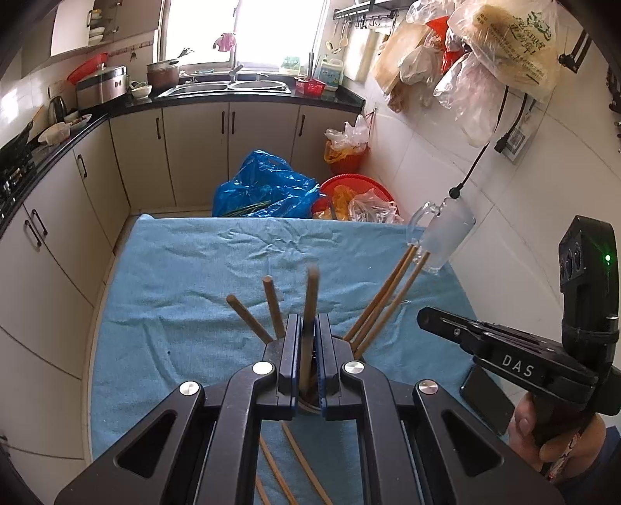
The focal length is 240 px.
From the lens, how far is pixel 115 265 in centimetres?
107.8

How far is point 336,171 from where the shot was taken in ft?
3.876

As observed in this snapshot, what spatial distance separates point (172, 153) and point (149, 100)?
36.0 cm

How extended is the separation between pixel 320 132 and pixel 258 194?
2.293 feet

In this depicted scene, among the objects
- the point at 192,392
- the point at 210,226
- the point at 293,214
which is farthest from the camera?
the point at 293,214

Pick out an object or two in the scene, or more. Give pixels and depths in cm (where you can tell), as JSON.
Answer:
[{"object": "blurred chopstick", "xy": [311, 299]}, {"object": "cup", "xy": [307, 404]}, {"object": "blue-clothed table", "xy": [186, 272], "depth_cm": 35.9}]

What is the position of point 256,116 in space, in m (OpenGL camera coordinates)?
(-0.270, 0.738, -1.061)

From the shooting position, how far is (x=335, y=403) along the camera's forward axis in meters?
0.066

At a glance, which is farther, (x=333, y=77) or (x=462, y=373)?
(x=333, y=77)

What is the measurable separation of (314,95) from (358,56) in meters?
0.376

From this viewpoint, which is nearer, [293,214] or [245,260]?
[245,260]

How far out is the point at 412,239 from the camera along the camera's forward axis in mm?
469

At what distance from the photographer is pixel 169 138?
101.6 cm

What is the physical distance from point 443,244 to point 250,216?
0.490 m

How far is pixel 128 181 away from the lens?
1.133 metres

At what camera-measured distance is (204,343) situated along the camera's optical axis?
0.294 metres

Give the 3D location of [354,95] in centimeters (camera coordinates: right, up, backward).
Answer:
(27.2, 96.3, -114.8)

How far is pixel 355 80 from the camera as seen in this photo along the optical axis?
3.492 ft
